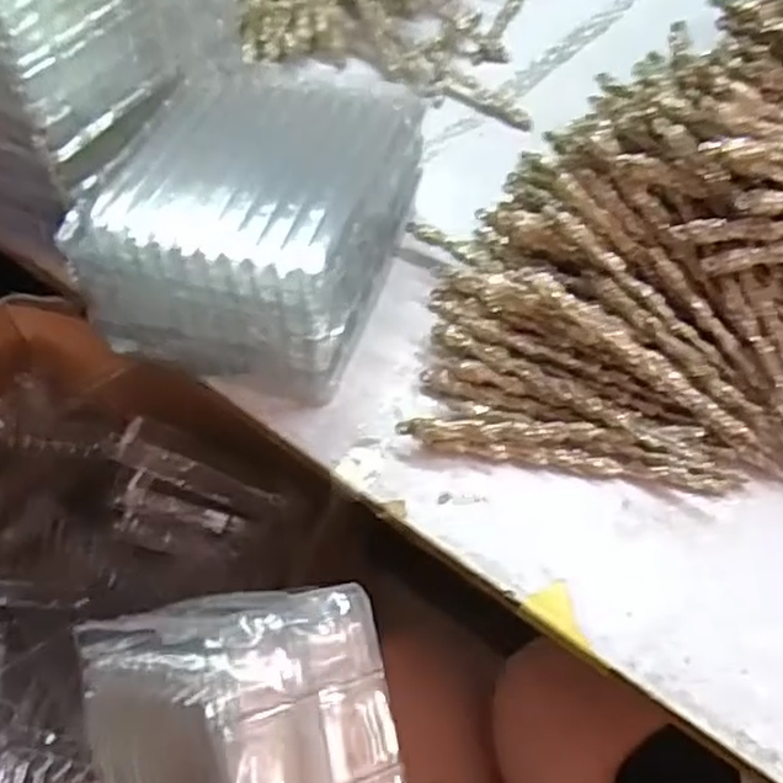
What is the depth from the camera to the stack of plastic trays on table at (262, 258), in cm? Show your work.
Edges: (73, 204), (379, 294)
Physical size across the view ≈ 18.6 cm
Apparent size = √((379 − 73)² + (294 − 204)²) = 319 px
Focal length ≈ 800 px
Depth = focal length × physical size ÷ apparent size = 800 × 18.6 ÷ 319 = 46.6 cm
